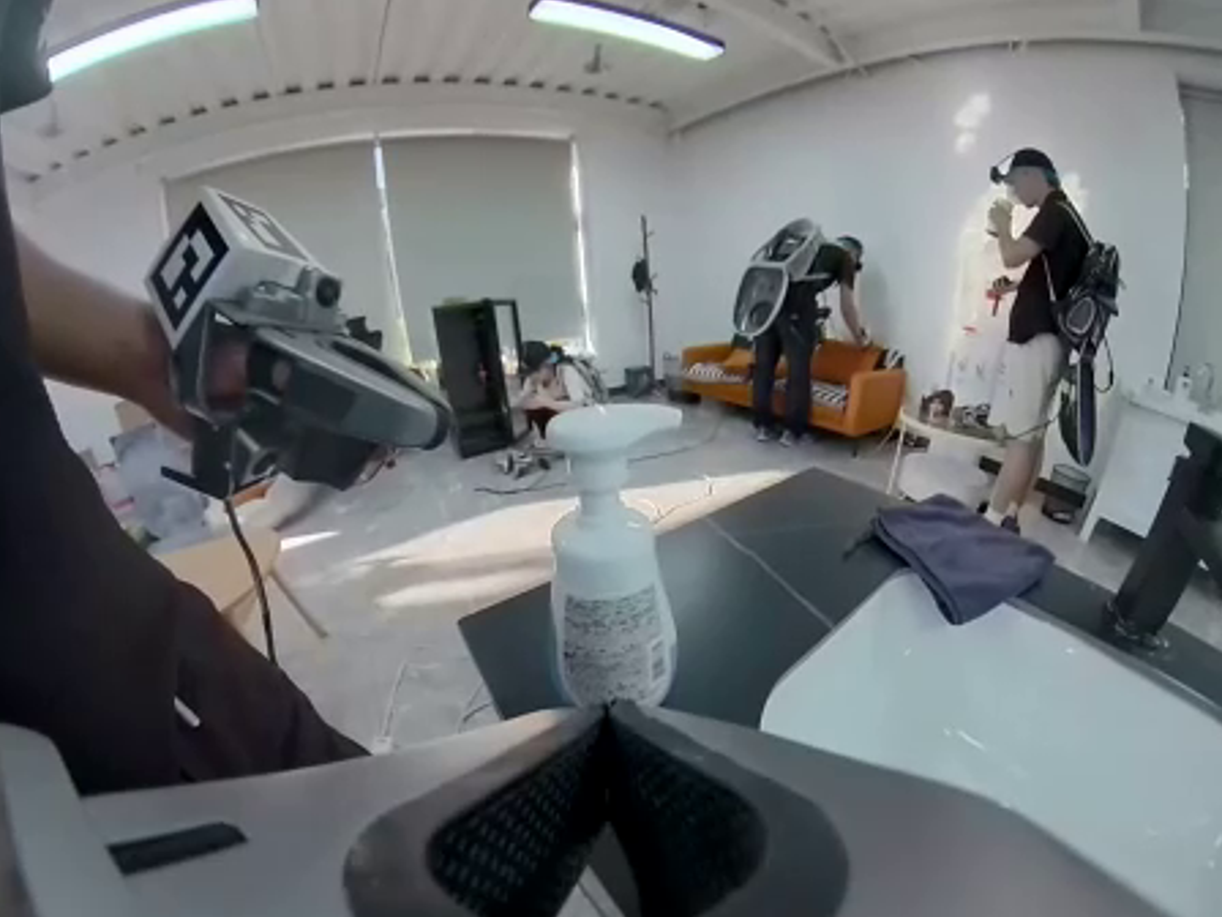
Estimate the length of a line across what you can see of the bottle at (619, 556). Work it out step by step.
Actual span ~ 4.6 cm
Endpoints: (552, 556), (658, 556)
Apparent span = 658 - 552 = 106 px
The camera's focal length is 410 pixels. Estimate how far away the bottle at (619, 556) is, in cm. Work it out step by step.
Depth = focal length * actual span / apparent span = 410 * 4.6 / 106 = 17.8 cm
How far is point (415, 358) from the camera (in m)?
3.114
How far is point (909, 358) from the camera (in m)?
2.419
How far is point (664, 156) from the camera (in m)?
3.357
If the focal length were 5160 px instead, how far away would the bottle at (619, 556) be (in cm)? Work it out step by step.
Depth = focal length * actual span / apparent span = 5160 * 4.6 / 106 = 223.9 cm
